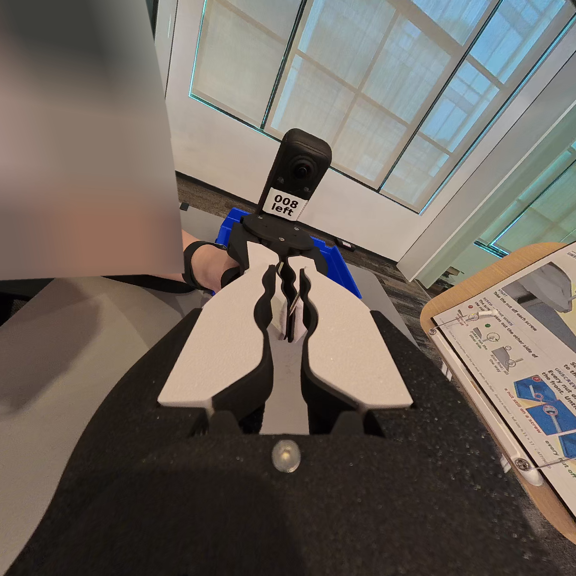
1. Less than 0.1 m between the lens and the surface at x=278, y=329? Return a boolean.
False
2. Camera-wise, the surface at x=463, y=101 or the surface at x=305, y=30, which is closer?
The surface at x=305, y=30
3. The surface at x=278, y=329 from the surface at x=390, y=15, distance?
Approximately 3.23 m
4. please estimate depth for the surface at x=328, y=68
Approximately 2.28 m
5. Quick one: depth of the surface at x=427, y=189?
Approximately 3.09 m
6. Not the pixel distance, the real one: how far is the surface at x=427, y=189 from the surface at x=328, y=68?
Approximately 1.82 m
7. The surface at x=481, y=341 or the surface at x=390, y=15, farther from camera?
The surface at x=390, y=15
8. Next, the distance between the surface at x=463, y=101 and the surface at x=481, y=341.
Approximately 3.37 m
